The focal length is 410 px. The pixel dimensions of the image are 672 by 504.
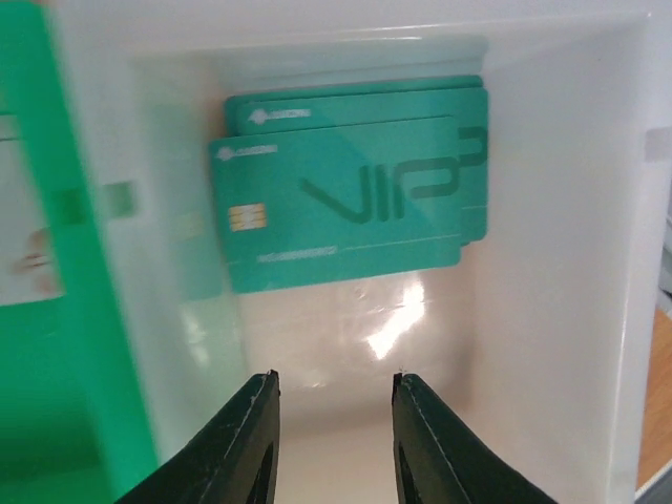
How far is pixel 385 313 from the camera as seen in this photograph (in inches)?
6.85

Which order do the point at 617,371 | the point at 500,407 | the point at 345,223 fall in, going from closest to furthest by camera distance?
the point at 617,371, the point at 345,223, the point at 500,407

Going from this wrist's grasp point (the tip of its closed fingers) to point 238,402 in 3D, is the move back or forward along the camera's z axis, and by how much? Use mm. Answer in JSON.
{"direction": "back", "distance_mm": 19}

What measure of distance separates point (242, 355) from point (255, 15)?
126 millimetres

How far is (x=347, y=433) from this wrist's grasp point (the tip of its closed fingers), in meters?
0.10

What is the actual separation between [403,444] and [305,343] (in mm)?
88

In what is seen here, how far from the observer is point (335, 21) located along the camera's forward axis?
7.5 centimetres

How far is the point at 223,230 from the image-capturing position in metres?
0.14

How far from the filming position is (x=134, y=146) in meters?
0.07

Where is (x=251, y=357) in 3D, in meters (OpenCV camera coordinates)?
(-0.034, 0.045, 0.171)

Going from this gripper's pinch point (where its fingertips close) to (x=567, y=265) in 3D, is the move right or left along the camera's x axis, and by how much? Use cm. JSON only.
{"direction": "right", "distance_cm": 6.4}

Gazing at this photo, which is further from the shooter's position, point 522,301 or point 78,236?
point 522,301

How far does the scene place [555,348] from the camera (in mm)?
124

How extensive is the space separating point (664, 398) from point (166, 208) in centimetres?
25.0

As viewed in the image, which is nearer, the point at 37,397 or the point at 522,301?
the point at 522,301

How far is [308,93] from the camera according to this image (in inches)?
5.35

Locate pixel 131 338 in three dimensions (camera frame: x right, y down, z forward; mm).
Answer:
(-41, 18, 84)

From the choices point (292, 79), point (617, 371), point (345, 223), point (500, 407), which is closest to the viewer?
point (617, 371)

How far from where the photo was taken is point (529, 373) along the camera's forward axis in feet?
0.46

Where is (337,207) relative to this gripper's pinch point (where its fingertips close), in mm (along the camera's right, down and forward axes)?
(1, -49, 52)

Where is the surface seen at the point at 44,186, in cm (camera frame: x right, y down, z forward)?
(-5.3, -1.2, 7.5)

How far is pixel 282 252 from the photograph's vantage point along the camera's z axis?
14.9 cm

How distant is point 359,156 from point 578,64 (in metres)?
0.07

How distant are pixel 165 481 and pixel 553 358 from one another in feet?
0.38

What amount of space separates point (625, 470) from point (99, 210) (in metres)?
0.14

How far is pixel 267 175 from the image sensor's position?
14.1 centimetres

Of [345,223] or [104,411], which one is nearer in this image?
[104,411]
